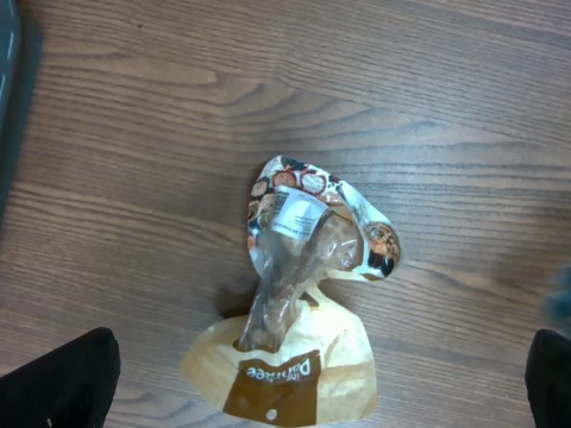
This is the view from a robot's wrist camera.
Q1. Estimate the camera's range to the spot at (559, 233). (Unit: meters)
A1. About 0.316m

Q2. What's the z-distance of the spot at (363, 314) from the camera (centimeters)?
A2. About 33.3cm

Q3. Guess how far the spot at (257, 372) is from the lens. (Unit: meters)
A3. About 0.289m

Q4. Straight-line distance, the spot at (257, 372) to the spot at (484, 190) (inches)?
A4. About 9.4in

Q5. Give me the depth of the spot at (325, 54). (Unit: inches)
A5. About 12.5in

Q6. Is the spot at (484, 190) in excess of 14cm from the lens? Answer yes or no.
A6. Yes

